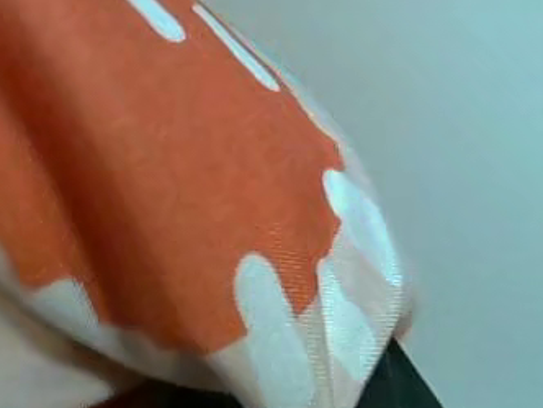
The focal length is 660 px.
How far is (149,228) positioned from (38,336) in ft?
0.063

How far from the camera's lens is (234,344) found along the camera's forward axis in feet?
0.204

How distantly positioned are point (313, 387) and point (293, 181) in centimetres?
2.2

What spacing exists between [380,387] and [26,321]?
39mm

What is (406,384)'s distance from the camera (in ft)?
0.256

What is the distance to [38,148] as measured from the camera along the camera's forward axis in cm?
6.2

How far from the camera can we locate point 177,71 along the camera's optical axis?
7.0 centimetres

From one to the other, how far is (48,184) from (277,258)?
0.077 feet

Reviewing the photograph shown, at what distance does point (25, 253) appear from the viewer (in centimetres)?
6.1

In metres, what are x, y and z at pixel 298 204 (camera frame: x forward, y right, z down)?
(0.073, 0.003, 0.000)

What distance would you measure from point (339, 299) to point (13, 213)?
3.5 centimetres

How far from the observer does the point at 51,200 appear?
0.063 metres

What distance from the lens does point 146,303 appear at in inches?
2.45

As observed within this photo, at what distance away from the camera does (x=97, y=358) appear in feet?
0.237

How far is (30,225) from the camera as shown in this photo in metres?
0.062

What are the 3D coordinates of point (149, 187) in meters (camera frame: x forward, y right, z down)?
(0.061, -0.011, -0.002)

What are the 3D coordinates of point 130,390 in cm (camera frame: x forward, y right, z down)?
(7.3, -1.6, 2.1)
